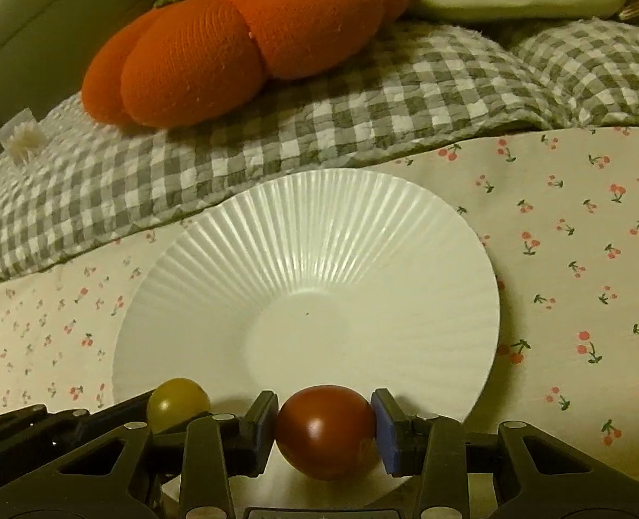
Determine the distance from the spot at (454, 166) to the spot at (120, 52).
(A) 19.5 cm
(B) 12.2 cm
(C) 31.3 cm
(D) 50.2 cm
(C)
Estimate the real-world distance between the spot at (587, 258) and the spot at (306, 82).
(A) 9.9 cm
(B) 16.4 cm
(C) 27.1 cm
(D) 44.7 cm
(C)
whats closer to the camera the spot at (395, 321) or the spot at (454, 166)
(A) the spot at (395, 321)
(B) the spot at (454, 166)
(A)
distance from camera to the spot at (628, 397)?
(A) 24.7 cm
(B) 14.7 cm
(B)
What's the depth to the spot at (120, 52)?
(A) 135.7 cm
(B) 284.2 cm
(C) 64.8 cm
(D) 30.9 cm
(D)
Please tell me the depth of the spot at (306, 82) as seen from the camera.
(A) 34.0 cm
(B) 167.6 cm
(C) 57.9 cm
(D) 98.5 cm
(A)
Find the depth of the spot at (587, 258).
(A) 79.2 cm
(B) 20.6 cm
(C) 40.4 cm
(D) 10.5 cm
(B)
